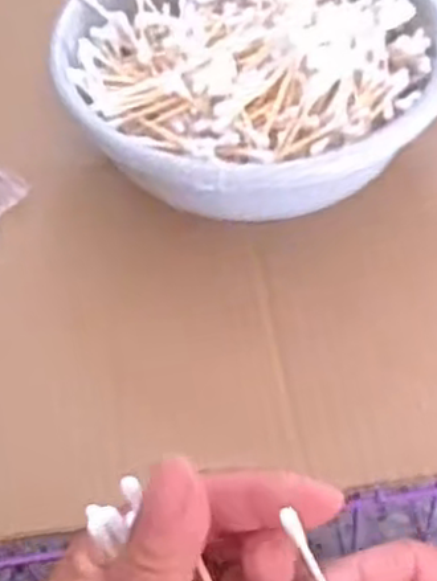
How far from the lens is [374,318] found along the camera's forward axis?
0.514m

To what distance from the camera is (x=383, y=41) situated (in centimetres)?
45.8

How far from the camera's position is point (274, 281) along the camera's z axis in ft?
1.739

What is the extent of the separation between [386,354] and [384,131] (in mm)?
140

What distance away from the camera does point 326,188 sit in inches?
16.78

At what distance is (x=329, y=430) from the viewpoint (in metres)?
0.532

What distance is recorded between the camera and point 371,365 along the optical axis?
1.703 ft

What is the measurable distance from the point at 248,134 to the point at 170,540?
242mm

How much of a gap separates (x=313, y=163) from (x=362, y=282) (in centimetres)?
11.6

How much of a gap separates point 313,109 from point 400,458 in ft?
0.674

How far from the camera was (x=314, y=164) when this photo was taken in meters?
0.419

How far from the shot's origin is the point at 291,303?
530 millimetres

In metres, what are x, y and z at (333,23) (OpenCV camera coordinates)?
(0.055, -0.126, 0.457)

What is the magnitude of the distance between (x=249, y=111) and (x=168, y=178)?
0.197ft

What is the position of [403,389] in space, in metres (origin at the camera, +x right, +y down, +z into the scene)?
(0.105, 0.056, 0.513)

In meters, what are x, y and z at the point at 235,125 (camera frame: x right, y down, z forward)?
(0.008, -0.075, 0.436)

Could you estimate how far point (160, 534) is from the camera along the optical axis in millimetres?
237
